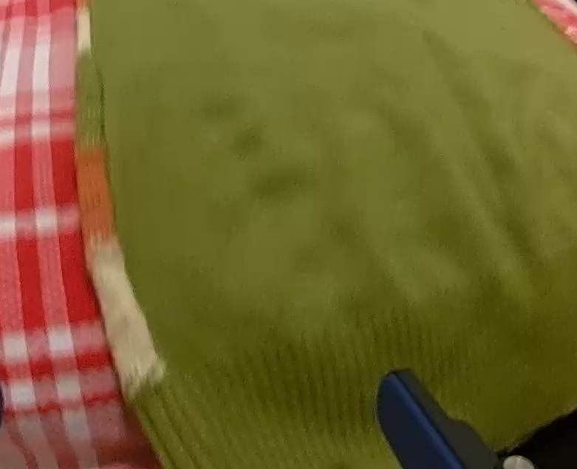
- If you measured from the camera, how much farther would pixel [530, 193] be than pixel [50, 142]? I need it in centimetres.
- approximately 5.4 cm
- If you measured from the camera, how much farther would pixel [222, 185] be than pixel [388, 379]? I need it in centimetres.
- approximately 4.6 cm
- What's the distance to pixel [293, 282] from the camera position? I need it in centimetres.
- approximately 14.4 cm
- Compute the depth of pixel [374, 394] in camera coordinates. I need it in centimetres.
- approximately 14.0 cm
